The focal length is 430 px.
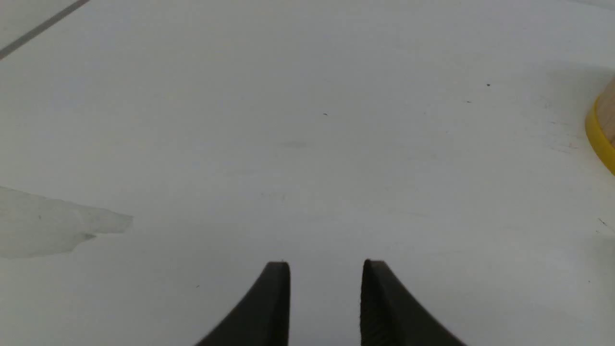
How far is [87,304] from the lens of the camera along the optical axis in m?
0.216

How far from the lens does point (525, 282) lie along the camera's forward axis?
26.6 centimetres

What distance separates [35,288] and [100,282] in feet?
0.098

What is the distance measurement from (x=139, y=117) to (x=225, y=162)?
7.8 cm

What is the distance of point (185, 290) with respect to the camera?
229mm

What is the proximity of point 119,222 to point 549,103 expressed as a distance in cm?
40.0

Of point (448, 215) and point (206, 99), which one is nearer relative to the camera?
point (448, 215)

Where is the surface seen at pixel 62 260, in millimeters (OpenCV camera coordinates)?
(-131, 44, 231)

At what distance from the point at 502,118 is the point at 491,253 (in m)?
0.166

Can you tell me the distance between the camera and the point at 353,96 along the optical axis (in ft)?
1.265

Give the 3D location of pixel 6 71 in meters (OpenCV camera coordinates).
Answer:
(-0.237, -0.084, 0.339)

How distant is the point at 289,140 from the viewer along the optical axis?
1.080 feet

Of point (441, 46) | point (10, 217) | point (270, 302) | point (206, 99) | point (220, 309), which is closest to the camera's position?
point (270, 302)

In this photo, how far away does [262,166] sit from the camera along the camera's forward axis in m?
0.305

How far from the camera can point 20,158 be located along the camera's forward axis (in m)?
0.277

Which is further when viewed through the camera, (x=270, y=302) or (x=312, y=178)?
(x=312, y=178)

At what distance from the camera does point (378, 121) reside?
1.193 feet

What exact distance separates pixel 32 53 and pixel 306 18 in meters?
0.267

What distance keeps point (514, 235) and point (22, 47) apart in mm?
412

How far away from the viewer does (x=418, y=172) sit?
0.325 m

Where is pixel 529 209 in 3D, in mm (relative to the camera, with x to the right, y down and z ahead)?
(159, 22, 315)

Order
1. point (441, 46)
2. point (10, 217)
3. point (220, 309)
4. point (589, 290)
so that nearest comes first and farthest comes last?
point (220, 309)
point (10, 217)
point (589, 290)
point (441, 46)
